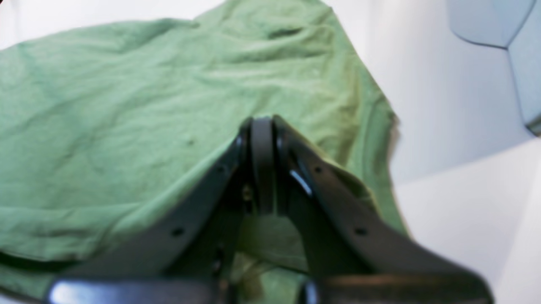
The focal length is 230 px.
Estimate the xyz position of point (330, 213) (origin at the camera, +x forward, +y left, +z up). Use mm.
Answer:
(64, -16, -17)

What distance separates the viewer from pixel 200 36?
1.011 ft

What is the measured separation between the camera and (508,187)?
0.196m

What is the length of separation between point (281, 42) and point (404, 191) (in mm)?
217

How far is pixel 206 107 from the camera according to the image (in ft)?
0.872

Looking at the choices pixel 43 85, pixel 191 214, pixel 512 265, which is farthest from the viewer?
pixel 43 85

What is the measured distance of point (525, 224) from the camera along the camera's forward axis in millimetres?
183

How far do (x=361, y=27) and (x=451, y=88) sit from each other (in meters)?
0.124

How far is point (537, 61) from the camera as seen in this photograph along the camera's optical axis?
0.692 feet

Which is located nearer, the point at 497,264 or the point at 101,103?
the point at 497,264

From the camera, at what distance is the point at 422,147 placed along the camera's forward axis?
8.57 inches

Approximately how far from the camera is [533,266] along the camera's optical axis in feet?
0.563

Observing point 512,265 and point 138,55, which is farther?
point 138,55

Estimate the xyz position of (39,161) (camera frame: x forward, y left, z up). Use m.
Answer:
(0.261, 0.265, -0.011)

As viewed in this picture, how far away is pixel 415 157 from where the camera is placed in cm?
21.5

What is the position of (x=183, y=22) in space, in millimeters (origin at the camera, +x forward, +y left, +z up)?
(320, 121, 180)

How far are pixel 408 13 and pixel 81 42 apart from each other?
0.445 m

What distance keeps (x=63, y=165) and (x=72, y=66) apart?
5.87 inches

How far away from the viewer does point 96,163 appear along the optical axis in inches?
9.96

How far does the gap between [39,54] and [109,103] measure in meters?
0.168

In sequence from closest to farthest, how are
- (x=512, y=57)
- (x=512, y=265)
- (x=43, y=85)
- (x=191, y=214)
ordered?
(x=191, y=214)
(x=512, y=265)
(x=512, y=57)
(x=43, y=85)

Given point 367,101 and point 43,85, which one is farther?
point 43,85

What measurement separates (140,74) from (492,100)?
1.301 feet
